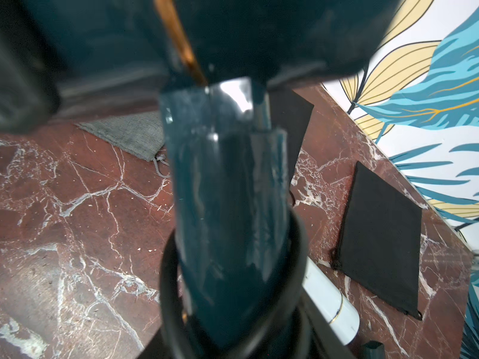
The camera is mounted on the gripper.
> Align with the white hair dryer seen at (331,298): left or right?
right
> Does the hand have to go higher or lower in its camera image to point at the white hair dryer seen at (331,298)?
down
> How far is the white hair dryer seen at (331,298) in front of your fingers, counting only the direction they point in m? Number only.
0.132
